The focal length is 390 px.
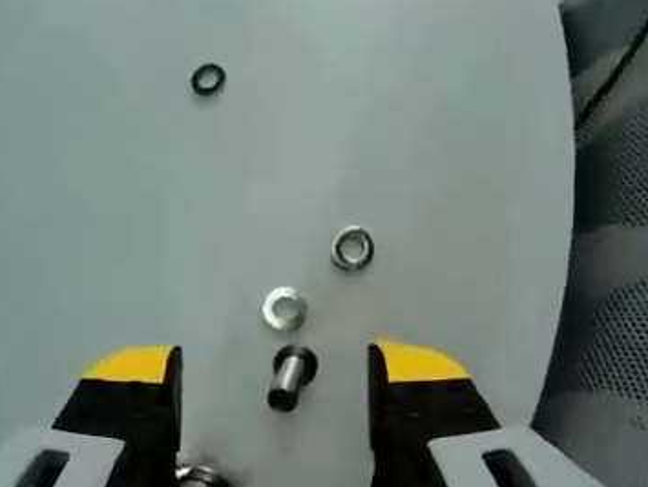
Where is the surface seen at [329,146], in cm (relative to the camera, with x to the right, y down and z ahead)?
(0.3, -4.6, 18.3)

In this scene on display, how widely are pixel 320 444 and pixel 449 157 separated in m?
0.15

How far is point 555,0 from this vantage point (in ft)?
0.64

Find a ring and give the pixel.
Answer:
(209, 77)

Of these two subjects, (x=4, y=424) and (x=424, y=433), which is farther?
(x=4, y=424)

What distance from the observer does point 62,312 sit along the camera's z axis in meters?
0.17

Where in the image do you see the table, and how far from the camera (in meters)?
[115,77], 0.187 meters

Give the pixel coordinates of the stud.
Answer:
(292, 380)

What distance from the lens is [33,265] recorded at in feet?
0.57

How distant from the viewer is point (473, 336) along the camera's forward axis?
0.567 ft

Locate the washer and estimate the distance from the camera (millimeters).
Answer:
(285, 310), 174 millimeters

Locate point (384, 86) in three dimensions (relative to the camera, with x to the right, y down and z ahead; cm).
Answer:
(3.3, -7.9, 18.6)

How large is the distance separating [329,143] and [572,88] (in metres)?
0.18

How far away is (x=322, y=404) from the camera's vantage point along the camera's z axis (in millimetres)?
169

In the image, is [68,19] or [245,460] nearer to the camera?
[245,460]

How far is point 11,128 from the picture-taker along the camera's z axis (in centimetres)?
18.4

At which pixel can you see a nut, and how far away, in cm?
(349, 250), 17.7 cm

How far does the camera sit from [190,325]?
6.79 inches

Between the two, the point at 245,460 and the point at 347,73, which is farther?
the point at 347,73

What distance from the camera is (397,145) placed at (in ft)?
0.60

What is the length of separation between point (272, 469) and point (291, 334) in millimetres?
71
